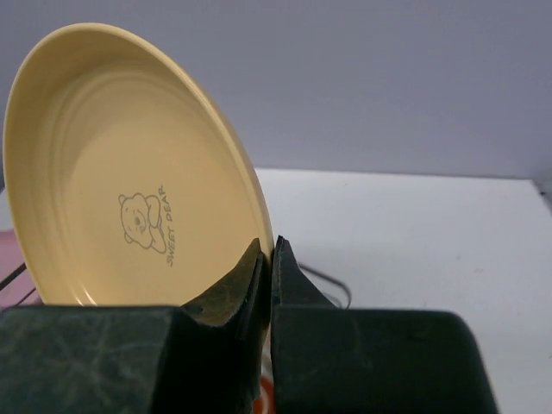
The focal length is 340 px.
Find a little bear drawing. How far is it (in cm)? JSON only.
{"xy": [141, 211], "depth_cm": 19.0}
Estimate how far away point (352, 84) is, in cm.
57.7
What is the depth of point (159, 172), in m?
0.177
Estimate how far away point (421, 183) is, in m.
0.706
